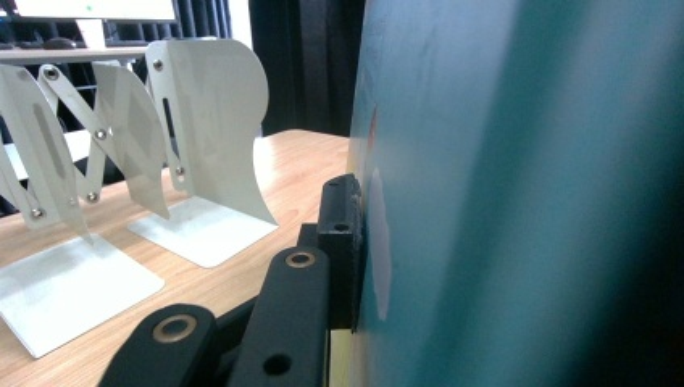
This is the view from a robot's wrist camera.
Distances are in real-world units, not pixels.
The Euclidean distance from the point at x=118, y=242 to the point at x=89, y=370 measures 6 in.
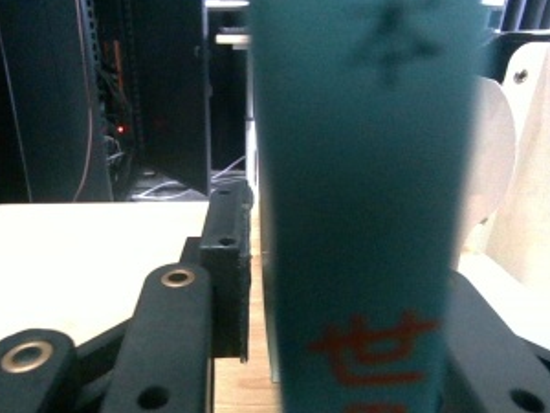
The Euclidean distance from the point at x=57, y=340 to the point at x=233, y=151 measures 74 in.
